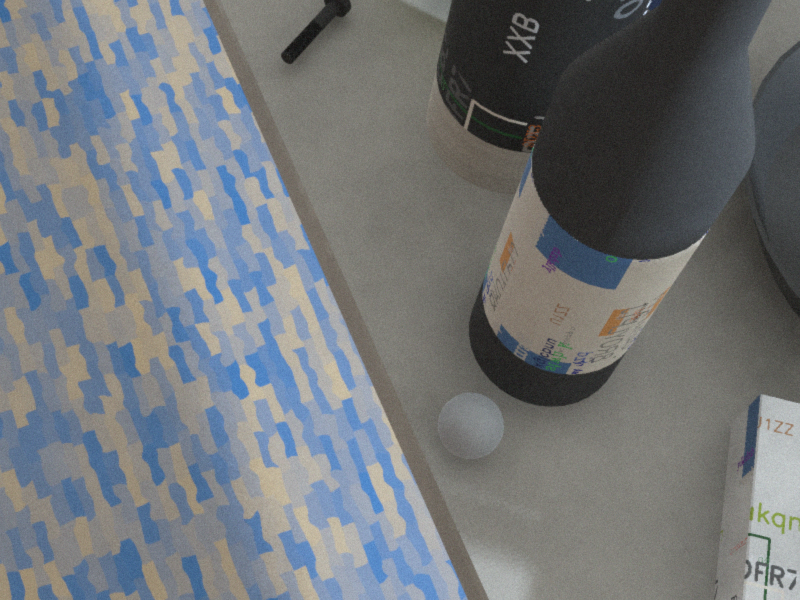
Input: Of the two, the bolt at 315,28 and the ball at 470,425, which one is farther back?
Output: bolt
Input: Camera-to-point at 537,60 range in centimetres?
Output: 55.6
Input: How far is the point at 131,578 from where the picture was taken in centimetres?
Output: 131.5
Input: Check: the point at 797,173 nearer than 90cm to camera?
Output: Yes.
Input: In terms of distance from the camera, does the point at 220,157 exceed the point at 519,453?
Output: Yes.
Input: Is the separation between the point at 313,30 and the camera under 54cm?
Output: No.
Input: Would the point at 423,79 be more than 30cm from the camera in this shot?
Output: Yes.
